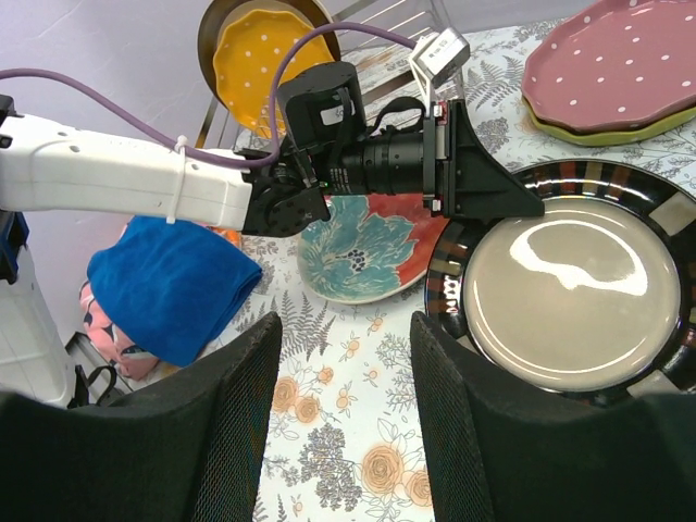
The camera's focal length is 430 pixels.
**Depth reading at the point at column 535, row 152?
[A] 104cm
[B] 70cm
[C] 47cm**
C

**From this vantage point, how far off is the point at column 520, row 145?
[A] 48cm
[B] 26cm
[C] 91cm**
A

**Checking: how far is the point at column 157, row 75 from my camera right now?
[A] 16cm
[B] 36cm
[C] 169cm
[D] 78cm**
D

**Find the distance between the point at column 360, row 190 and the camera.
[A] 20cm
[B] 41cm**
B

